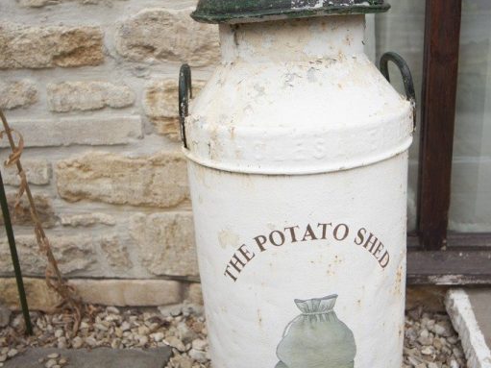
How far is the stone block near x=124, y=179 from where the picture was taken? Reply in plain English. The stone block near x=124, y=179 appears at a camera distance of 170.6 centimeters.
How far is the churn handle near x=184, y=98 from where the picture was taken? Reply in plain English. The churn handle near x=184, y=98 appears at a camera distance of 127.3 centimeters.
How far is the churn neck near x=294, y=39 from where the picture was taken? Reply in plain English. The churn neck near x=294, y=39 appears at a camera distance of 121.3 centimeters.
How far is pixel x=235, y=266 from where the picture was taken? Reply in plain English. Pixel x=235, y=266 appears at a camera distance of 126.7 centimeters.
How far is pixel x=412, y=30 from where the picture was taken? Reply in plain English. Pixel x=412, y=30 appears at a camera distance of 168.0 centimeters.
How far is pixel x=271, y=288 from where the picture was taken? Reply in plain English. Pixel x=271, y=288 appears at a camera distance of 126.0 centimeters.
